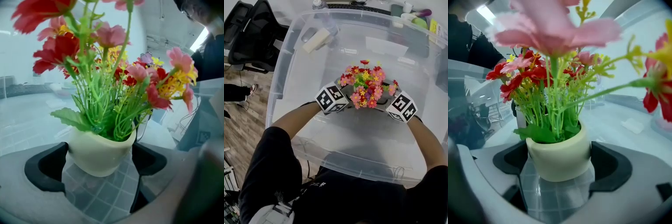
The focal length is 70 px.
1. Under 50 mm from the camera, the cream pot located at (98, 149)?
no
2. Under 43 mm from the camera, the point at (43, 142)?
no
3. Under 100 mm from the camera, the point at (130, 162)?
no
4. Under 100 mm from the camera, the point at (65, 104)?
no
5. Under 40 mm from the camera, the point at (80, 134)?
no
6. Under 60 mm from the camera, the point at (79, 149)?
no
